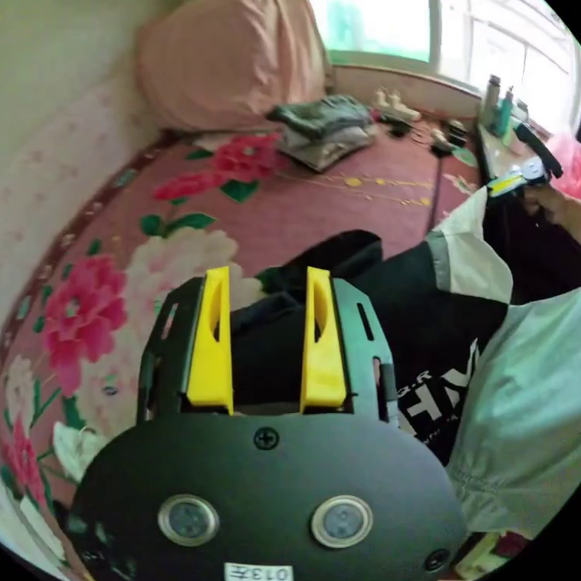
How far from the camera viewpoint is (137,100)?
3.264 ft

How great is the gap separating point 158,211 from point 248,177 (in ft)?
1.566

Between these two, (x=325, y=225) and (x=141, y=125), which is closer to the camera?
(x=325, y=225)

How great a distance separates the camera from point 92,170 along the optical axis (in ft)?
3.286

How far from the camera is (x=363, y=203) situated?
75.2 centimetres

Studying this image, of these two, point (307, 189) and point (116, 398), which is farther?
point (307, 189)

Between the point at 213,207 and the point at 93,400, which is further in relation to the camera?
the point at 213,207

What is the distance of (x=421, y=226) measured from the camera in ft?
2.231

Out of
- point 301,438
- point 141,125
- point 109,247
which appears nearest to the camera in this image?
point 301,438

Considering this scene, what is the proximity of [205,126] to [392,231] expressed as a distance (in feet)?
4.590

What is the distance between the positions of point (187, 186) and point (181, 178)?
123 mm

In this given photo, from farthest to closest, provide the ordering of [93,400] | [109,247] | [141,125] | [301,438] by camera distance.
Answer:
[141,125] > [109,247] > [93,400] > [301,438]

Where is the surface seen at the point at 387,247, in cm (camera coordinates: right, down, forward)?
(31.5, -13.4, 65.7)

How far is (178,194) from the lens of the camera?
924mm

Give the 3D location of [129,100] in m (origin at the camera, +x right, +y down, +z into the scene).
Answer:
(-1.214, -1.458, 0.949)

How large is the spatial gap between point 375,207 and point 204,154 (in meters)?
1.035

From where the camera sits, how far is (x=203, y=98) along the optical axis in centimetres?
98.6

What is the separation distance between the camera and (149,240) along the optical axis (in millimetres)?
801

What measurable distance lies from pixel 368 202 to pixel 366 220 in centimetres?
9.4

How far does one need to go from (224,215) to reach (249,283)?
0.373 metres

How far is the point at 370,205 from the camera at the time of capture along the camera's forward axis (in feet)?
2.445

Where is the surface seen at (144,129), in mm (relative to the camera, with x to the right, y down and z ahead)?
(-1174, -1312, 1193)

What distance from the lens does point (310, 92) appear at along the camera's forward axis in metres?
1.021
